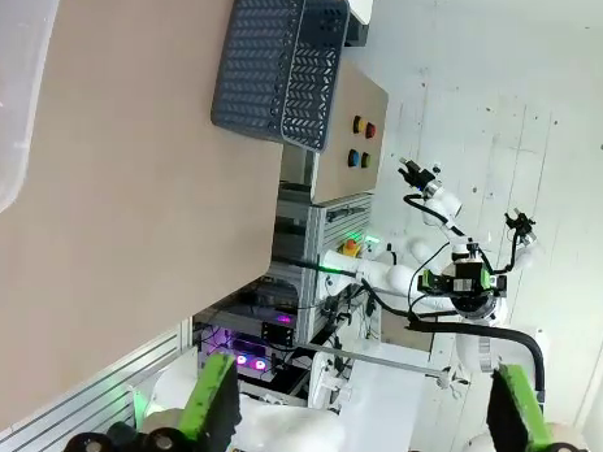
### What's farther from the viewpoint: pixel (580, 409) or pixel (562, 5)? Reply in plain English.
Pixel (580, 409) is more distant.

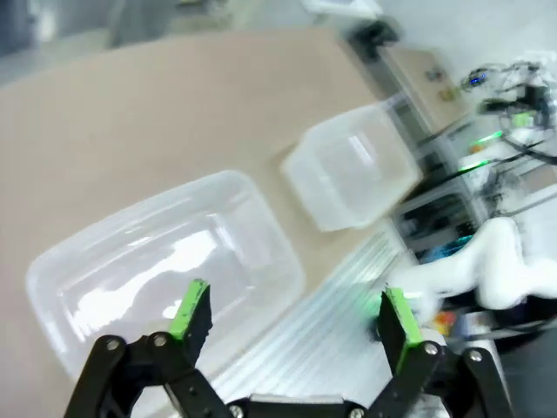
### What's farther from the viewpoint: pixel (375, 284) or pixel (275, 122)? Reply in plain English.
Pixel (375, 284) is more distant.

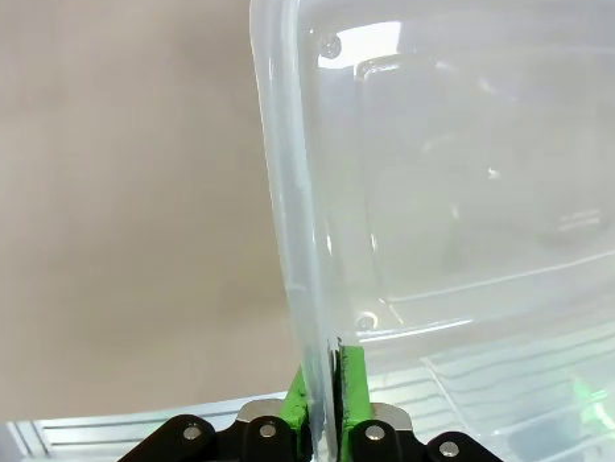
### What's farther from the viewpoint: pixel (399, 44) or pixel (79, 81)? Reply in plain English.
Pixel (79, 81) is more distant.

